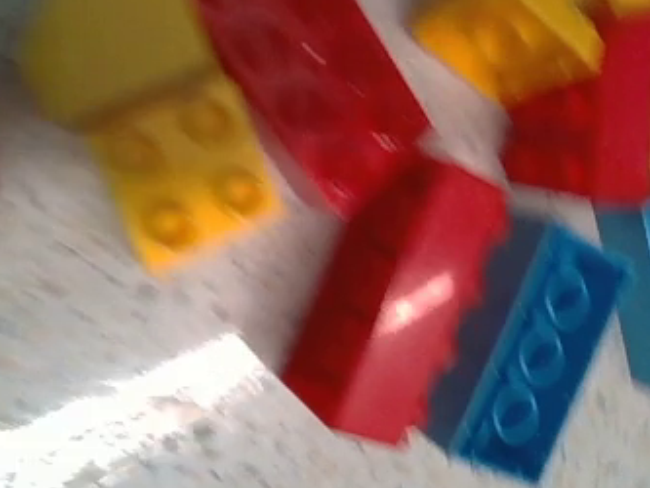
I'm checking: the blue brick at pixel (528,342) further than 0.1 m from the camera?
Yep.
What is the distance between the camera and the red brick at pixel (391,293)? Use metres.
Close to 0.165 m.
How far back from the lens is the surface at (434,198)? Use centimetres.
About 16.5 cm.
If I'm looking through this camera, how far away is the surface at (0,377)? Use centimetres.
Somewhere near 16.4 cm.
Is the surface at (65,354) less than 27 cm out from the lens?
Yep.
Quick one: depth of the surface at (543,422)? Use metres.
Somewhere near 0.201 m.
